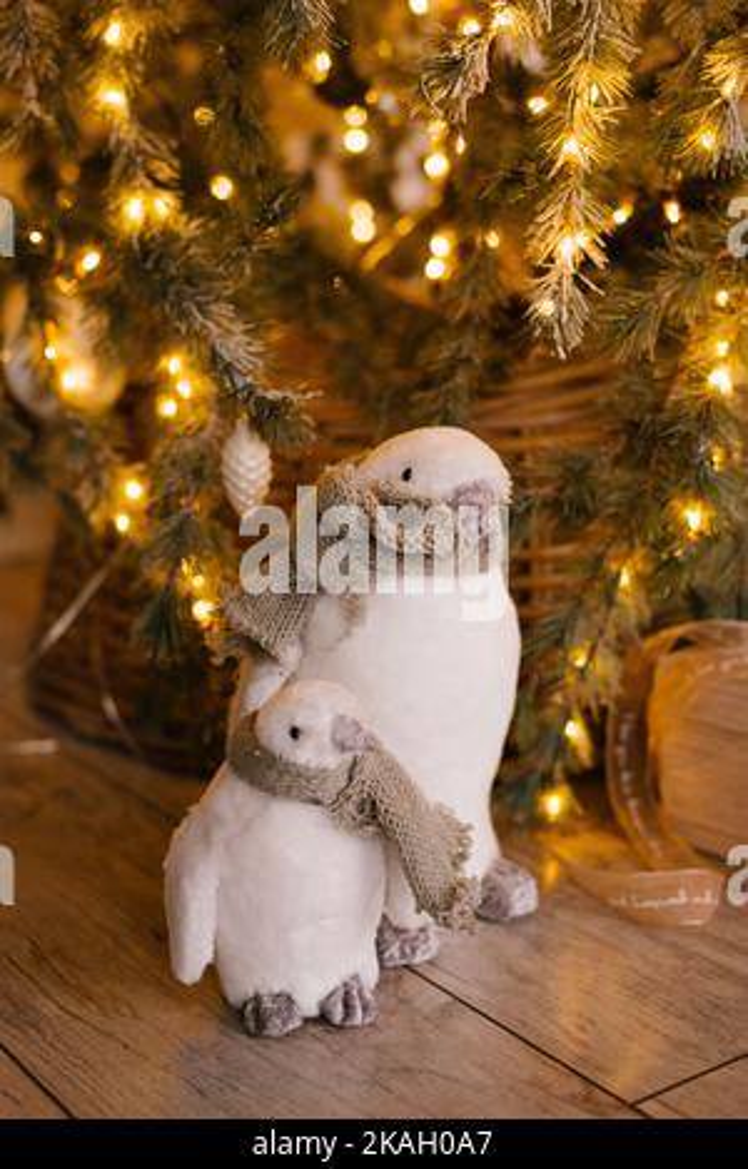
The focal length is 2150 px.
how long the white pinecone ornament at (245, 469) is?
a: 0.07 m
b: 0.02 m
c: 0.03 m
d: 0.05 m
a: 0.07 m

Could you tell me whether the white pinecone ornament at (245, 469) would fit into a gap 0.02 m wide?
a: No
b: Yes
a: No

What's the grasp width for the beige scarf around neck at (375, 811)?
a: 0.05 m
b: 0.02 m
a: 0.05 m

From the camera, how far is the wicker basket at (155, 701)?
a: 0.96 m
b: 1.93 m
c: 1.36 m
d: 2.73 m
b: 1.93 m

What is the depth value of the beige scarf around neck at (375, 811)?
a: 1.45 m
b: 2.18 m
a: 1.45 m

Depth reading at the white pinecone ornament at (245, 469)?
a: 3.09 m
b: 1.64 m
b: 1.64 m

